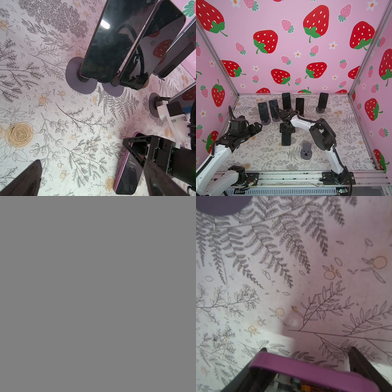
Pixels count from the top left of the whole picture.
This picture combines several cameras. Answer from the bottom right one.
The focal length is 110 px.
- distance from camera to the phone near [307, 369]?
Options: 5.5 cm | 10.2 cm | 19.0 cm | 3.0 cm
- 5.5 cm
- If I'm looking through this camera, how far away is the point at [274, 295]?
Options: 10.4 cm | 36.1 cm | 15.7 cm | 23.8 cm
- 10.4 cm
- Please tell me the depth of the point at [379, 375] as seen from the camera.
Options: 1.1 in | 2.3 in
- 2.3 in
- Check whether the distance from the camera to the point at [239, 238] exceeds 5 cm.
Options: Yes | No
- Yes
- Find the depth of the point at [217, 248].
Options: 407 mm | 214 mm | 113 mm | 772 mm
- 113 mm
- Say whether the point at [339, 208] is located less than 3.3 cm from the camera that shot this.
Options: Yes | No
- No
